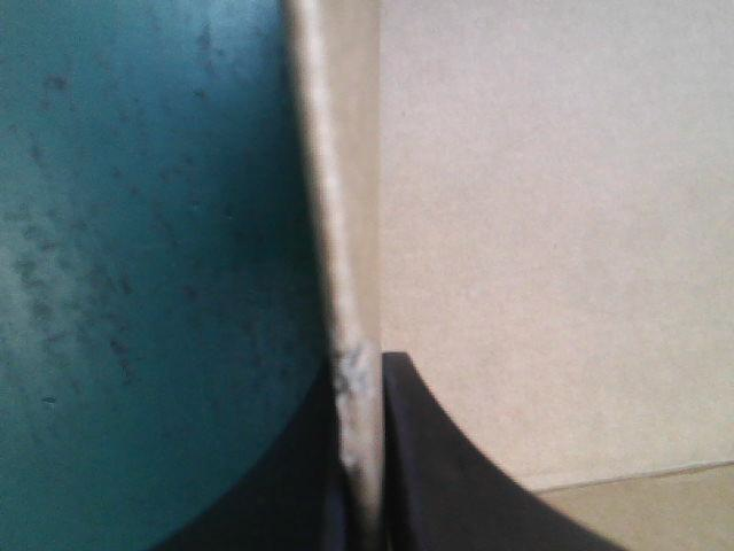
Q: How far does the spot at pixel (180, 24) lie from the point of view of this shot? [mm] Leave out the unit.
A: 147
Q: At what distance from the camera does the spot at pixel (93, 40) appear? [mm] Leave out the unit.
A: 144
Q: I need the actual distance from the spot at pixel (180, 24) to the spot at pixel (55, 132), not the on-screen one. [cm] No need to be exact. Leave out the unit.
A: 4
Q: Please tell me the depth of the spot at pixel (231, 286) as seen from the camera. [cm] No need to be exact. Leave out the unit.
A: 17
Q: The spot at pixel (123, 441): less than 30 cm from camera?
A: yes
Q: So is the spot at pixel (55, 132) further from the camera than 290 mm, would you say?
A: no
